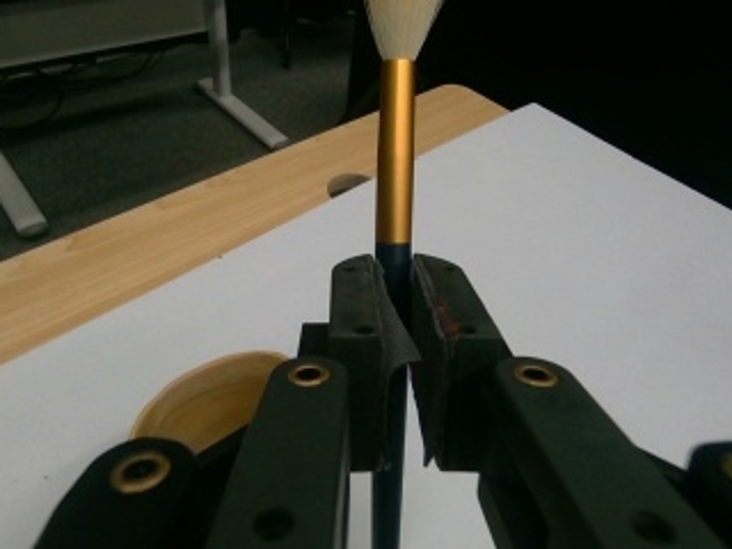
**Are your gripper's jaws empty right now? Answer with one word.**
No

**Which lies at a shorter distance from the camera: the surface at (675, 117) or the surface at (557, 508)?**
surface at (557, 508)

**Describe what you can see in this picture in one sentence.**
A dark gripper holds a brush with pale bristles, a gold-coloured ferrule and a dark blue handle over a white surface on a wooden table, with a round yellowish-brown object partly hidden behind the gripper.

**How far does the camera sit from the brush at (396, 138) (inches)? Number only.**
4.2

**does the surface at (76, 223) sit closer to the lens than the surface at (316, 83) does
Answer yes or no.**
Yes.

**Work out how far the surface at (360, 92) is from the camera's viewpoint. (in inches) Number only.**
57.4

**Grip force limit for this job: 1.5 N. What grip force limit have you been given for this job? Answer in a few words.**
1.5 N

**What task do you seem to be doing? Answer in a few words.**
Holding or moving a brush

